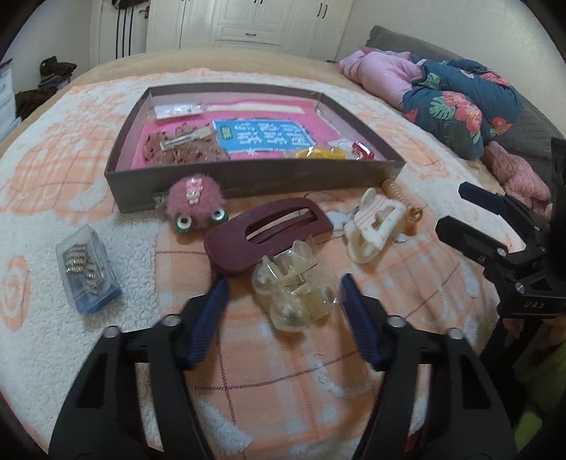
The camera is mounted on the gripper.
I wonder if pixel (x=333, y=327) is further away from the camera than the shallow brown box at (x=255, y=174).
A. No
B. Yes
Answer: A
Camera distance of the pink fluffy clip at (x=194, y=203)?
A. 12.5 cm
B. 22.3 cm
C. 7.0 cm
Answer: A
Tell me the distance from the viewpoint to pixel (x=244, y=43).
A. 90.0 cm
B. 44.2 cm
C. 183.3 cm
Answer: C
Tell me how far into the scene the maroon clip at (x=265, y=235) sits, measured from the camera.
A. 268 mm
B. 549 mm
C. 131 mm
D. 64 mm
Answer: C
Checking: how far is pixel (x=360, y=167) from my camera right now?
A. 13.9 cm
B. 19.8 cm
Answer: B
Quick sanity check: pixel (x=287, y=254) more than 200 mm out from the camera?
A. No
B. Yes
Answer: A
